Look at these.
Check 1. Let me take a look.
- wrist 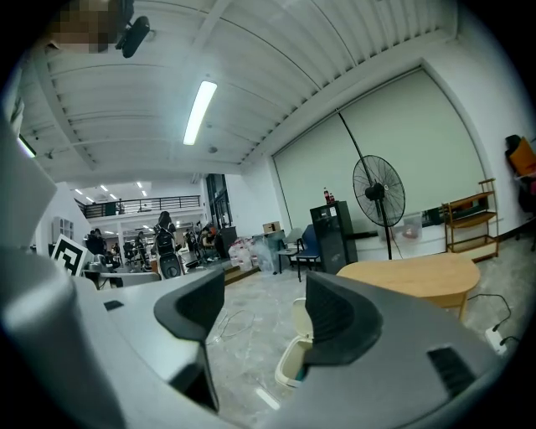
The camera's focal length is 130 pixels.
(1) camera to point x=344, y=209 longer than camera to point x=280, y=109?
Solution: nope
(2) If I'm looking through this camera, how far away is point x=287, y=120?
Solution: 7.2 ft
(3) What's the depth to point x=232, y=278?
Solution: 7.4 ft
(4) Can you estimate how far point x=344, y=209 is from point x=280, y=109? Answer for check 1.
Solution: 6.7 ft
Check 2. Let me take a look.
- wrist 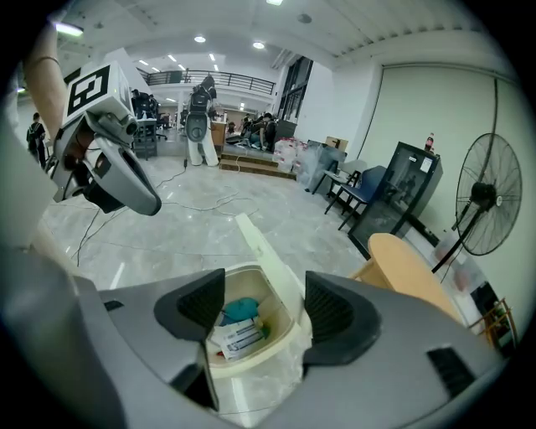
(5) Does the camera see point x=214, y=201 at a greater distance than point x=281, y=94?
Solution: nope
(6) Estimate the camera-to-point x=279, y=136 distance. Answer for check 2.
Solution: 9.1 ft
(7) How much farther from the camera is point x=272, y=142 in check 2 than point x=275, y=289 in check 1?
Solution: 3.9 ft
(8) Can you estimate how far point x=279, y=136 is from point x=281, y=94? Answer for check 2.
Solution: 12.6 ft
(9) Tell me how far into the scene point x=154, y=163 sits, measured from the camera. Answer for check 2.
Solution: 5.6 ft
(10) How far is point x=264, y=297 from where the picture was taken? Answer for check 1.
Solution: 5.0 ft
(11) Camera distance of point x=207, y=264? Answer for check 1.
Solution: 9.3 ft
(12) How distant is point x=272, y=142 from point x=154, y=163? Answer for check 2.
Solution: 8.4 ft
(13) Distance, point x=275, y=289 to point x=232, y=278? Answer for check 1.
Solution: 3.2 ft
